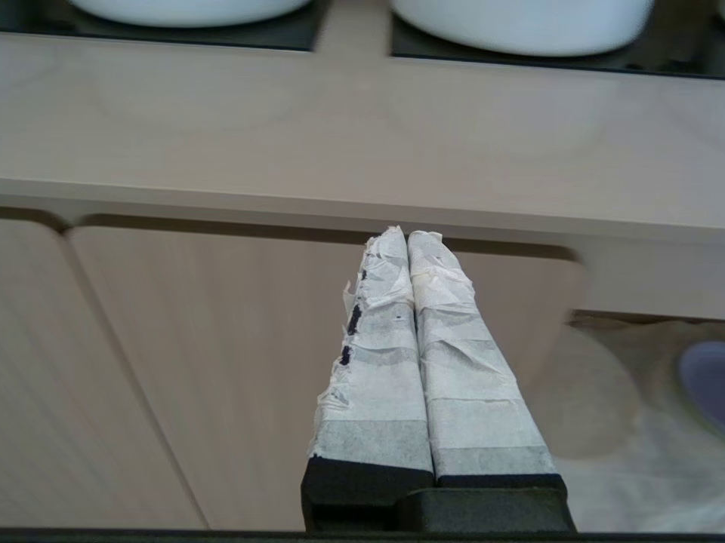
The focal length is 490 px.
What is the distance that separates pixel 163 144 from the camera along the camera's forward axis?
38.5cm

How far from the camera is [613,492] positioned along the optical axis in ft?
2.177

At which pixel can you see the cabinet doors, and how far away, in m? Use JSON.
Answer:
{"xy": [137, 359], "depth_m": 0.475}

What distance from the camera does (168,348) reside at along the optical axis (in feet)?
1.510

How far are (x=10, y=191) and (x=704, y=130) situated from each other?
576mm

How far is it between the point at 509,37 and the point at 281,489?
0.623 metres

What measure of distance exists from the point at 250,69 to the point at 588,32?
0.360 meters

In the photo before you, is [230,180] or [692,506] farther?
[692,506]

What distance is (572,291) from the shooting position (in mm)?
381

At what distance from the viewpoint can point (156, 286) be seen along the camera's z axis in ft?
1.328

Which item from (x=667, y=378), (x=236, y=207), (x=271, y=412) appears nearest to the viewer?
(x=236, y=207)

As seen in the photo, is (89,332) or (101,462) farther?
(101,462)

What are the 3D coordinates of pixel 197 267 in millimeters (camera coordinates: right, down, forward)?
(-129, -3, 386)

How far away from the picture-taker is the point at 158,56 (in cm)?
50.0

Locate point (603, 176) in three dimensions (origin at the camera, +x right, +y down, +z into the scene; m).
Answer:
(0.186, -0.074, 0.379)

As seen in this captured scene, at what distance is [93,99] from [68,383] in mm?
288

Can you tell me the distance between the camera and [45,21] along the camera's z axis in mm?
552

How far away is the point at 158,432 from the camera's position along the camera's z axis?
0.574 m
